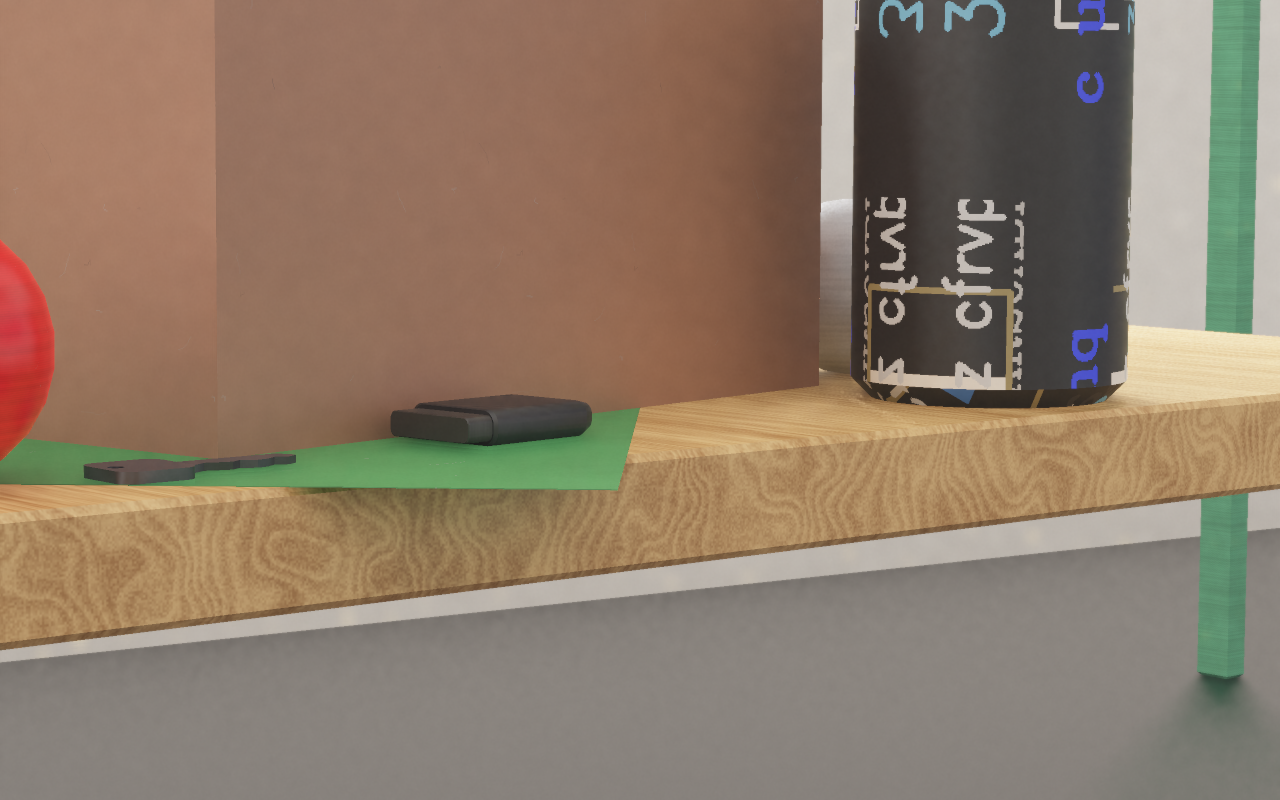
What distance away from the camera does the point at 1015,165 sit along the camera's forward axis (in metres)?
0.895

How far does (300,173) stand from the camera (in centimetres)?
78.6

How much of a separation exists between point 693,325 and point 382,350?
135 millimetres

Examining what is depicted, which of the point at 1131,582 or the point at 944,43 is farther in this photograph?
the point at 1131,582

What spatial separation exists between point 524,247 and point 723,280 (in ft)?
0.306

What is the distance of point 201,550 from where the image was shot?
70.3 centimetres

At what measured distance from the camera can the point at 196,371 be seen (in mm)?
772

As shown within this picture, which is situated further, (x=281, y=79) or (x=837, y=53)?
(x=837, y=53)

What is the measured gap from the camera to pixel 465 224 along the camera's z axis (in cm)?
83.7

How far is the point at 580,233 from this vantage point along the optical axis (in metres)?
0.876

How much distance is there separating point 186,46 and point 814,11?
25.6cm

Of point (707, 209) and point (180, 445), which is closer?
point (180, 445)

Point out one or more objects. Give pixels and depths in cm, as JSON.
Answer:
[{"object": "plug", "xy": [493, 420], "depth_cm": 79.8}]

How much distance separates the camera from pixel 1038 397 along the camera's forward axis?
90.6 cm

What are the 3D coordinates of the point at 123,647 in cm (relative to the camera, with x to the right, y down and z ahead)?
(-69.6, 33.4, 420.6)

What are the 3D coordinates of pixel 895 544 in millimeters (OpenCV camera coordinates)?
(407, 230, 4965)

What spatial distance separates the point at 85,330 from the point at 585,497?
0.446 feet

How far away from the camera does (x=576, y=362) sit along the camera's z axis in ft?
2.881
